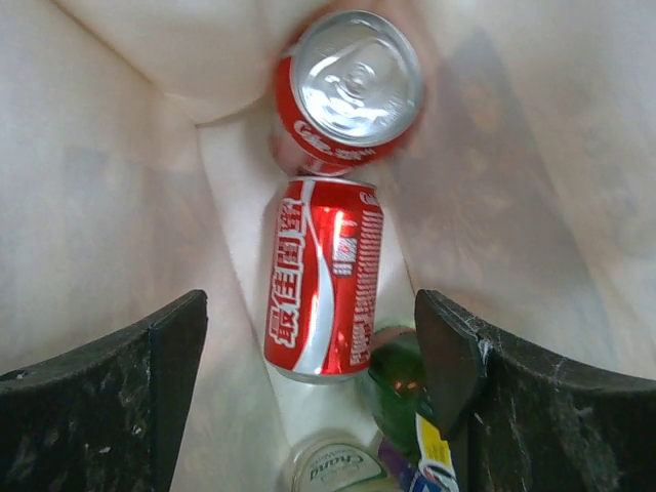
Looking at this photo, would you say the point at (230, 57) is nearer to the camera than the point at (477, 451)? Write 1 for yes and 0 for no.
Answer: 0
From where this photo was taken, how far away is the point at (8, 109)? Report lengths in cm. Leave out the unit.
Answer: 10.4
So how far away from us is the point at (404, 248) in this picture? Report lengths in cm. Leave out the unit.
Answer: 28.1
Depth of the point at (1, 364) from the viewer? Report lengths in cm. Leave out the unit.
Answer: 10.6
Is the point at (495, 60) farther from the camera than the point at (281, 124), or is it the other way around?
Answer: point at (281, 124)
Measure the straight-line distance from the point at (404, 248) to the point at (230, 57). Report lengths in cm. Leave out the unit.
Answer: 17.0
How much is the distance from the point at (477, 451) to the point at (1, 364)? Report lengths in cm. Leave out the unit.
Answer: 12.3
